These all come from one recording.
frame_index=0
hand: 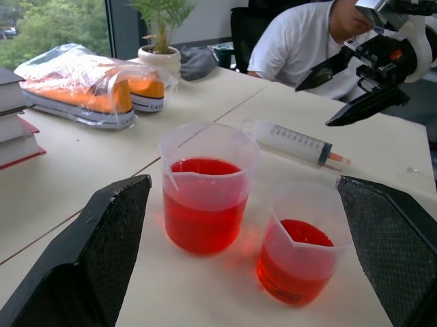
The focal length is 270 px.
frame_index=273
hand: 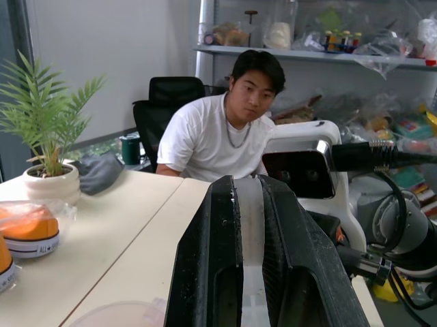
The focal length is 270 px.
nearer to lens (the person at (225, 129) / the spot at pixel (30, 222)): the spot at pixel (30, 222)
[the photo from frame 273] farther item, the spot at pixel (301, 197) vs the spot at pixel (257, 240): the spot at pixel (301, 197)
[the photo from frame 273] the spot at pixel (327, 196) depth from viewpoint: 7 inches
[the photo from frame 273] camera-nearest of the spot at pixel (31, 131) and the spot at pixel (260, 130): the spot at pixel (31, 131)
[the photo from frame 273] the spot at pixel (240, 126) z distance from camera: 42 inches
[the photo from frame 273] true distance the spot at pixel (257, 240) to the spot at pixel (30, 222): 16 inches
